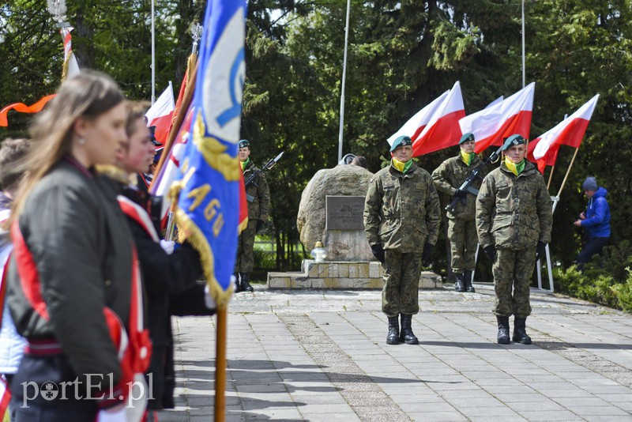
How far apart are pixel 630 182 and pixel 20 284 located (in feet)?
68.1

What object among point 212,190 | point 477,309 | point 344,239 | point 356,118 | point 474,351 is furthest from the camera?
point 356,118

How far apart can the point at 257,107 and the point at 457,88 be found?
25.1ft

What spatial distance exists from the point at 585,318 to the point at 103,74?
9029 millimetres

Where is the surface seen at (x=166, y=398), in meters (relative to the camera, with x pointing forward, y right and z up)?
(3.20, -0.57, -0.71)

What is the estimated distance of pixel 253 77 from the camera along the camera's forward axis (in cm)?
2156

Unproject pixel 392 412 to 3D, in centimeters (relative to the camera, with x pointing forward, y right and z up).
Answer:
(584, 53, -140)

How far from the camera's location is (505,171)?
8617 millimetres

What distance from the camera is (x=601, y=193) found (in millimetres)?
15906

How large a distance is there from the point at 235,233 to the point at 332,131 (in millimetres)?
22994

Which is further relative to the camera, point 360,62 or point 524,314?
point 360,62

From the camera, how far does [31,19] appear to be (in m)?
22.9

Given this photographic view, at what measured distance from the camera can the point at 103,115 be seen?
2.55 m

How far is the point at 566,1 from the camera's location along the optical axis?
21.9 metres

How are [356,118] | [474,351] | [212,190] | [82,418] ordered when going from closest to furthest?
[82,418] → [212,190] → [474,351] → [356,118]

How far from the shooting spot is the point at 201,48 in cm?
350

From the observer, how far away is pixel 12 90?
21953 millimetres

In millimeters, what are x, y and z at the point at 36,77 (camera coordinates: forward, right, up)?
(23188, -7667, 3676)

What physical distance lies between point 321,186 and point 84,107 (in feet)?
38.2

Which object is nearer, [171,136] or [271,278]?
[171,136]

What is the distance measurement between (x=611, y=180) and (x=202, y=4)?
11081 millimetres

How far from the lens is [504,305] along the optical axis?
859 cm

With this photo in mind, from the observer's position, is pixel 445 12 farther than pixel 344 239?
Yes
